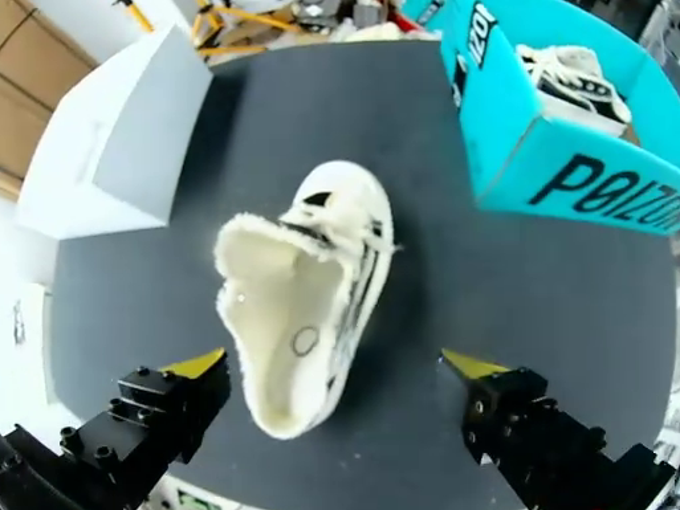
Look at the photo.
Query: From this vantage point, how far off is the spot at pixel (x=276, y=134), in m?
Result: 0.334
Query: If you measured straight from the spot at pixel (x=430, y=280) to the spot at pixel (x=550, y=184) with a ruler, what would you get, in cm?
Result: 15.1
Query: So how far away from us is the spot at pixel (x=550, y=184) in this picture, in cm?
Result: 19.5
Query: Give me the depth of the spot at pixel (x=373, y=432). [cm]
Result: 23.5
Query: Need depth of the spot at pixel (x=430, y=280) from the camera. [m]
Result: 0.264
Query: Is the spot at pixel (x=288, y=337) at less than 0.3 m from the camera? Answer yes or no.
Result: Yes
